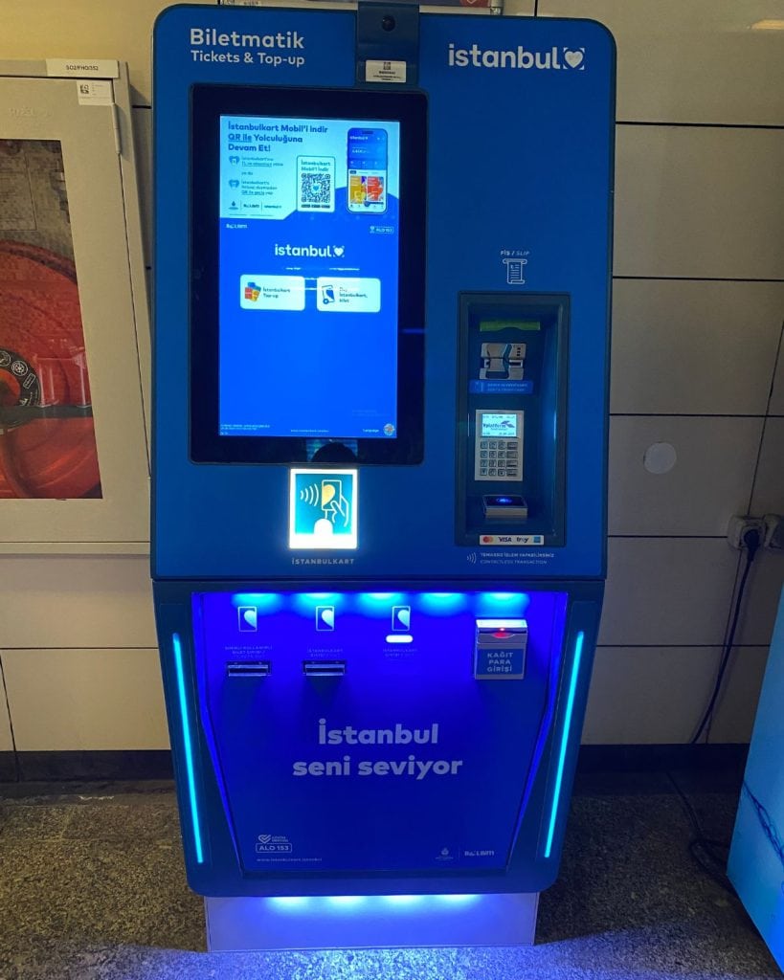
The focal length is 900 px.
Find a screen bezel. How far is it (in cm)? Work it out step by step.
Position in the image: (210, 264)
Edges: (303, 88), (303, 461)
Size in pixels = 461 - 88 = 373 px
Real size ≈ 65.6 cm
Depth = focal length · real size / size in pixels = 900 · 65.6 / 373 = 158.3 cm
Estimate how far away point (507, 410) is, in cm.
167.8
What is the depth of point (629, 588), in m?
2.448
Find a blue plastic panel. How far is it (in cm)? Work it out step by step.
Position in the image: (372, 727)
Edges: (202, 716), (546, 733)
Size in pixels = √((546 - 202)² + (733 - 716)²) = 344 px
Real size ≈ 68.8 cm
Depth = focal length · real size / size in pixels = 900 · 68.8 / 344 = 180.0 cm
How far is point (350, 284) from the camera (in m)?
1.587
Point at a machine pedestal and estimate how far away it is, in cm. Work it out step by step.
Position in the image: (369, 923)
Edges: (208, 925), (534, 916)
Size in pixels = √((534 - 208)² + (925 - 916)²) = 326 px
Real size ≈ 73.1 cm
Depth = focal length · real size / size in pixels = 900 · 73.1 / 326 = 201.8 cm
